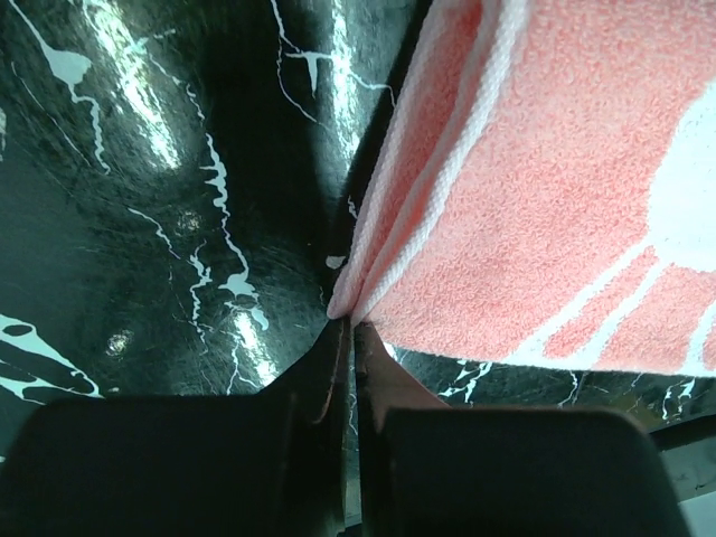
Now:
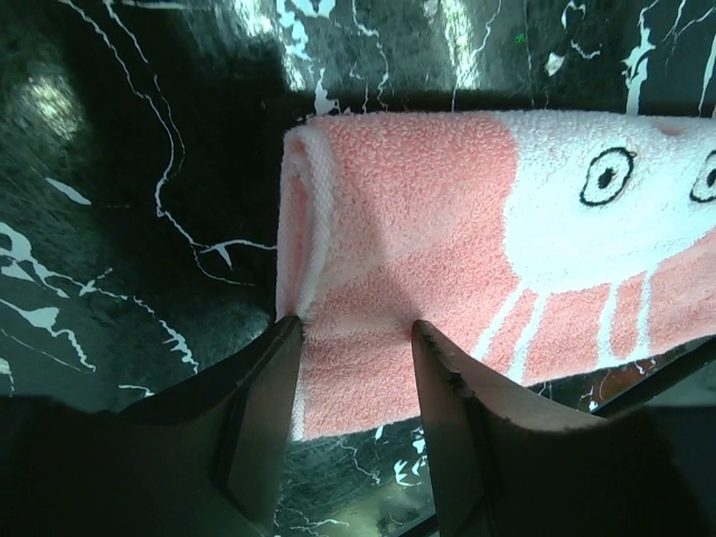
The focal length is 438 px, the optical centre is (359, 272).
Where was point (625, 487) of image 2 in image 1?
on the gripper
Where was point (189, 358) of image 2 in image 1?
[222, 203]
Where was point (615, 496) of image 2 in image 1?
on the gripper
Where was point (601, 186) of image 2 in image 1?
out of view
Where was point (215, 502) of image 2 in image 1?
on the gripper
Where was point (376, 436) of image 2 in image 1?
hidden
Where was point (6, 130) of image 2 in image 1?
out of view
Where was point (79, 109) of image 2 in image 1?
out of view
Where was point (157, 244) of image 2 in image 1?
[240, 19]
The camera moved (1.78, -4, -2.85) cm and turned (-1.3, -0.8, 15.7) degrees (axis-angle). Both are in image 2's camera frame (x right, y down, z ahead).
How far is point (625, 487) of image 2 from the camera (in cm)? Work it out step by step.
Match in image 1: it moves with the camera, so can't triangulate
Depth by eye ≈ 3.6 cm
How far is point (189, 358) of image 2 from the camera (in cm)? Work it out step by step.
Match in image 1: (222, 203)
Lens distortion: small
Without the rotation = (222, 203) rotated by (1.3, 0.8, -15.7) degrees = (213, 232)
Disparity in y = 232 - 358 = -126 px
Pixels from centre = 232 - 272 = -40 px
Depth = (focal length * move down - pixels from centre * move ahead) / disparity = (438 * (-4) - (-40) * (-2.85)) / (-126) = (-1752 - 114) / (-126) = -1866 / (-126) = 14.8 cm
